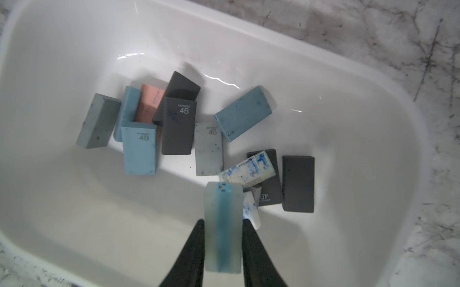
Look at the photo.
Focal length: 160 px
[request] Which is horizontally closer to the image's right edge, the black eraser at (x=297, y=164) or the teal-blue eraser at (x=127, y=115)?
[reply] the black eraser
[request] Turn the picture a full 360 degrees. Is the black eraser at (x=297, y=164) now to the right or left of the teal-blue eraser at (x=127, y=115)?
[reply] right
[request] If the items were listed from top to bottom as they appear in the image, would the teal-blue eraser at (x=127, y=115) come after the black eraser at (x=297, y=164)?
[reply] no
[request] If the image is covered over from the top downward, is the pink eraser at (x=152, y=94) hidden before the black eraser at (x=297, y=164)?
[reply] yes
